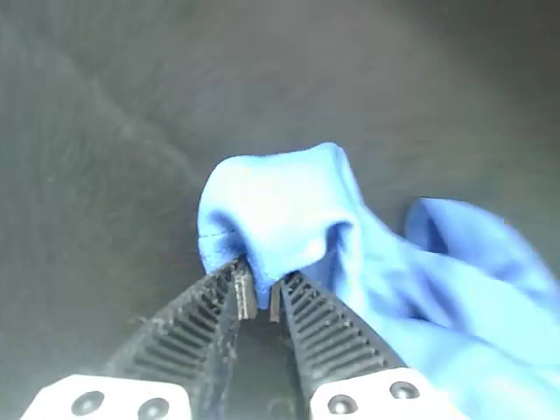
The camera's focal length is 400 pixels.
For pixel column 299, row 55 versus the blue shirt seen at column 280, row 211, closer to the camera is the blue shirt seen at column 280, row 211.
